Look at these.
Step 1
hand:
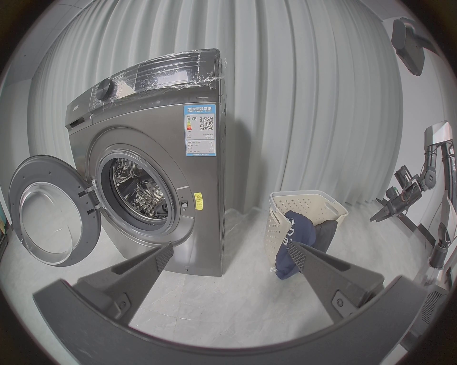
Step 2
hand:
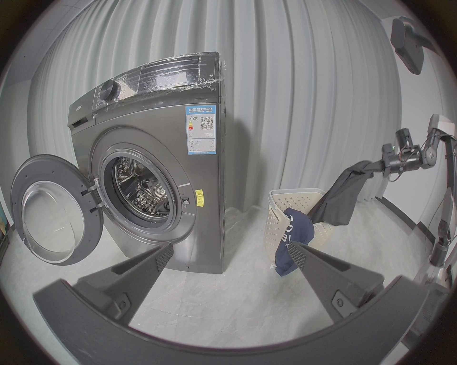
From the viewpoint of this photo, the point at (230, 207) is 105.5 centimeters away.
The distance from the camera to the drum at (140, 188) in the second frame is 66.1 centimeters.
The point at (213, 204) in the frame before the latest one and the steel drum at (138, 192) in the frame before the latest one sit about 59.4 centimeters from each other.
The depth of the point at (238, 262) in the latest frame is 61.0 centimeters.
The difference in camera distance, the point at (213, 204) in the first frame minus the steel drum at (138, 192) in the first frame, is -31.8 centimeters.
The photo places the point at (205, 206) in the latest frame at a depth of 34.3 centimeters.
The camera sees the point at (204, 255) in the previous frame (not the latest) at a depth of 42.9 centimeters.
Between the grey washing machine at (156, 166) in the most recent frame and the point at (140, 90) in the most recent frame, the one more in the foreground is the point at (140, 90) in the most recent frame.
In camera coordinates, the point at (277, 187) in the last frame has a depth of 90.4 centimeters.
